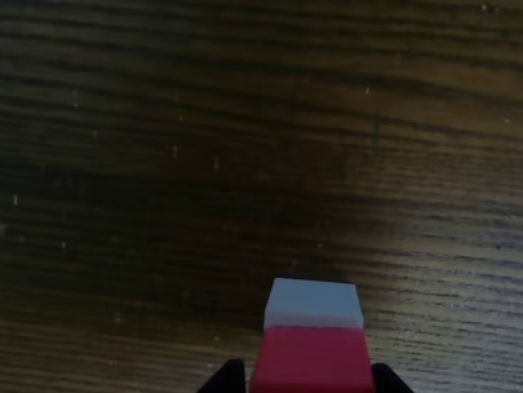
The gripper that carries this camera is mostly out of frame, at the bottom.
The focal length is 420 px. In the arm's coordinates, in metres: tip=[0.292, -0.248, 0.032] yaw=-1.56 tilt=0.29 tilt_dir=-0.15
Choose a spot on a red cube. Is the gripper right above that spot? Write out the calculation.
Red cube: pixel (310, 362)
Where the gripper would land: (301, 388)
Error right in the image ≈ 0.002 m
Error up in the image ≈ 0.010 m
Image right, in the arm's axes = (cos(yaw), sin(yaw)) = (cos(-1.56), sin(-1.56)) = (0.011, -1.000)
Image up, in the arm's axes = (-sin(yaw), cos(yaw)) = (1.000, 0.011)
Move = error right * image right + error up * image up = 0.002 * (0.011, -1.000) + 0.010 * (1.000, 0.011) = (0.010, -0.002) m
New position = tip + move = (0.292, -0.248) + (0.010, -0.002) = (0.302, -0.250) m
Length of the move = sqrt(0.010^2 + (-0.002)^2) = 0.010 m
Lined up (within 0.02 m)? 0.010 < 0.02, so yes
